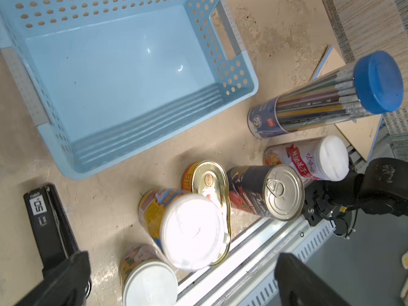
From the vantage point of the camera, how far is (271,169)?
294 millimetres

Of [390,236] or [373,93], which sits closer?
[373,93]

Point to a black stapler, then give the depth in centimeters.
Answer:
(49,222), 21.9 centimeters

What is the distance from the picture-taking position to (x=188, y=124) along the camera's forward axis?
26.5 centimetres

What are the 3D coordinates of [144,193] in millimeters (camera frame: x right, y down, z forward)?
(-95, 59, 309)

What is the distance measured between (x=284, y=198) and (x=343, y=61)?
1.541 ft

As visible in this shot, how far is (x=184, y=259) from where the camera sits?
0.187m

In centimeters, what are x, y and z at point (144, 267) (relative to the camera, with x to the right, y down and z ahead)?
(-7.1, 12.6, 23.6)

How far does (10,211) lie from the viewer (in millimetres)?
233

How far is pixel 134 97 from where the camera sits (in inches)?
12.29

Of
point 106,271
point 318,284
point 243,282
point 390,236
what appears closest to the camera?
point 318,284

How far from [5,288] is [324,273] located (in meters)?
0.554

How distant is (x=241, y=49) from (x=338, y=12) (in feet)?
1.690

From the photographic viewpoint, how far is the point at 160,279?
0.239 m

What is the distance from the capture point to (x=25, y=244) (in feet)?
0.776

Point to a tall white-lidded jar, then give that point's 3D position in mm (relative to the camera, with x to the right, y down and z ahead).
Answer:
(190, 229), at (-14, 68, 193)

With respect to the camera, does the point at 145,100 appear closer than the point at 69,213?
No

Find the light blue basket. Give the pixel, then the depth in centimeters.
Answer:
(106,10), 28.3 centimeters

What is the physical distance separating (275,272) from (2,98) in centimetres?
34.7

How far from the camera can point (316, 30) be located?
543 mm
